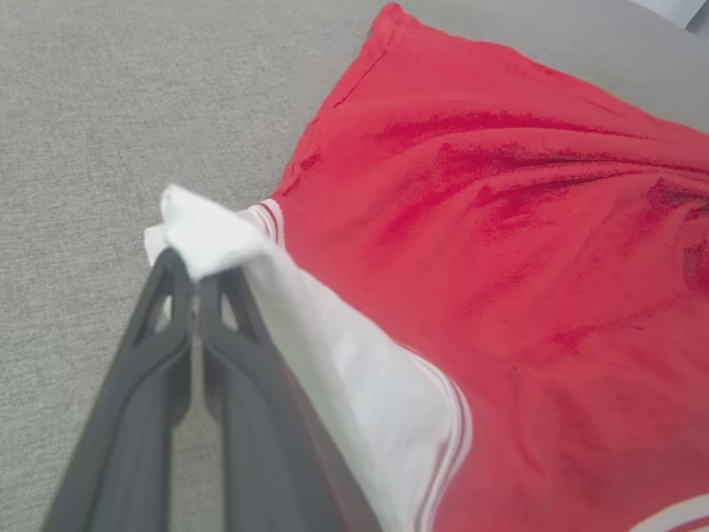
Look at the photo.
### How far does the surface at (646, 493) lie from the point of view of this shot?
24.4 cm

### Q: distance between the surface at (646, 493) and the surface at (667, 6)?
112.3 cm

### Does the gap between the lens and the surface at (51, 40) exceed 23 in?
no

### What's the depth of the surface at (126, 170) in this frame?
24.7 cm

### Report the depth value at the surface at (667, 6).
109.6 cm

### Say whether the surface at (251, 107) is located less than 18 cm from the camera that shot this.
no

